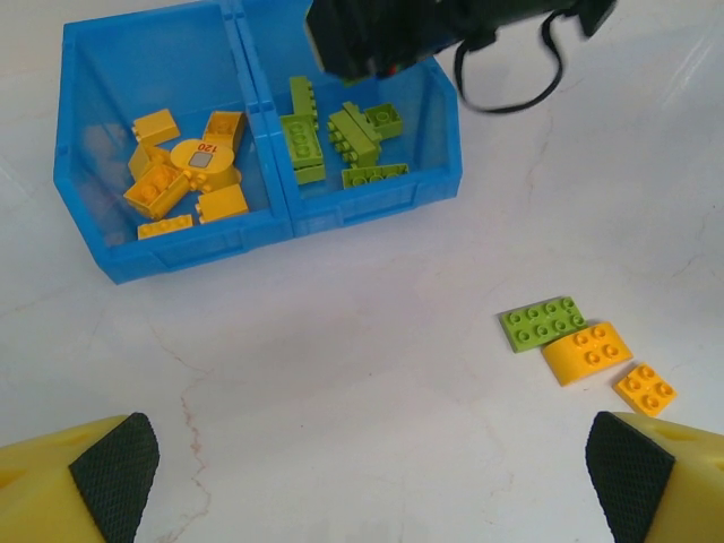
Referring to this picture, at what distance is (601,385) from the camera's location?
13.40 inches

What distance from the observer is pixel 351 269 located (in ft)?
1.30

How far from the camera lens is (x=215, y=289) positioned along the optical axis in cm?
38.8

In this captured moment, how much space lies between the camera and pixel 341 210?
1.223 ft

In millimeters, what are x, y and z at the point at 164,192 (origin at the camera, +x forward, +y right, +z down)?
(399, -178, -70)

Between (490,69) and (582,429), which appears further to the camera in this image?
(490,69)

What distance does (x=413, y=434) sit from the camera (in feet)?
1.06

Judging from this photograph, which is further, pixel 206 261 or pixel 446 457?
pixel 206 261

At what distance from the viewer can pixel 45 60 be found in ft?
1.78

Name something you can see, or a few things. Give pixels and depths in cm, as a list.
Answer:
- table (339, 373): 34.8 cm

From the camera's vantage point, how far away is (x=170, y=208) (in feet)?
1.36

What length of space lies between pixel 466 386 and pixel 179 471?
0.22 metres

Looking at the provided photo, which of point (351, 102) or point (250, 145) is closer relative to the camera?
point (250, 145)

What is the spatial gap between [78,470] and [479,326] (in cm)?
32.9

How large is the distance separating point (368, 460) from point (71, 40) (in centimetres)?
43.7

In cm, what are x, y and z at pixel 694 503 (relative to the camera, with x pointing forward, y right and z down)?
(6.5, 4.9, 3.4)

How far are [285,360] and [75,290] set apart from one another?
20.3 centimetres

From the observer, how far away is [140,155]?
431mm
